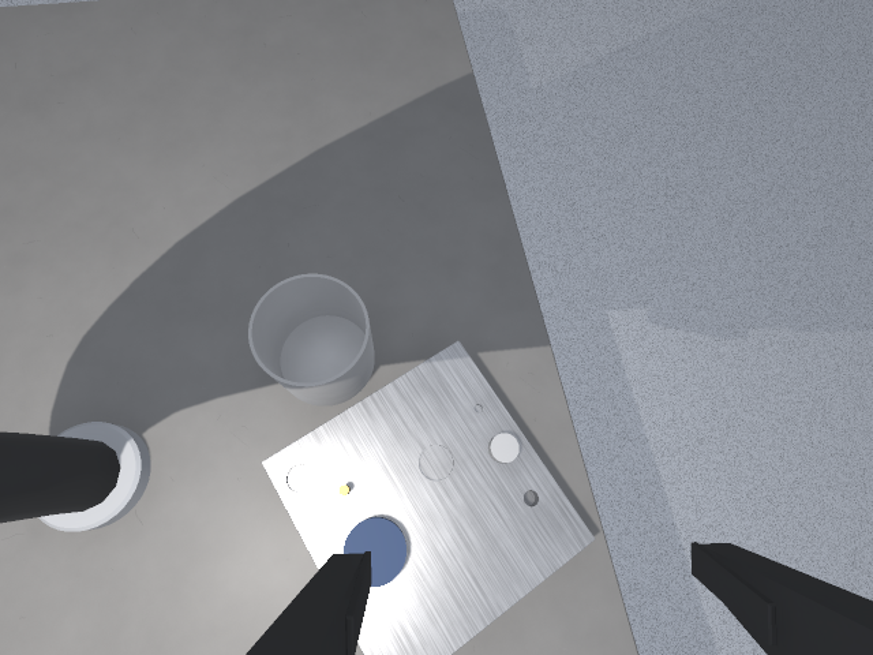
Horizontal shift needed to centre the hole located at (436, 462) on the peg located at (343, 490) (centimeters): 8
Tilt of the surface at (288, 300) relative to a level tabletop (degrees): 90
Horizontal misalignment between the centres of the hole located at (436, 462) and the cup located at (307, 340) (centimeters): 15
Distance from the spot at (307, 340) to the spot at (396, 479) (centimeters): 16
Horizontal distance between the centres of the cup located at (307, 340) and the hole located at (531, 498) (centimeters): 23
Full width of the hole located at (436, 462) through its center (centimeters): 3
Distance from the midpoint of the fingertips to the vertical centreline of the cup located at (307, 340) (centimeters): 17
